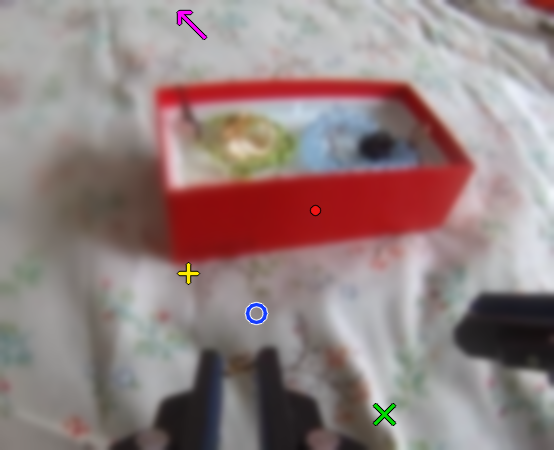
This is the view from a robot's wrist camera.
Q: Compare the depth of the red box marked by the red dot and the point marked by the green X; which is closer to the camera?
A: The point marked by the green X
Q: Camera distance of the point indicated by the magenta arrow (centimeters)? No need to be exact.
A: 36 cm
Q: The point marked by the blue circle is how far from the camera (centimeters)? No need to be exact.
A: 20 cm
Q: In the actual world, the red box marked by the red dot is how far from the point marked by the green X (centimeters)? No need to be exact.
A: 11 cm
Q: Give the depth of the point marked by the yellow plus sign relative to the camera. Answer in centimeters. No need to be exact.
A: 22 cm
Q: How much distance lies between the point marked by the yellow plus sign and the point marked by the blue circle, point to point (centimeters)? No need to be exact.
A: 5 cm
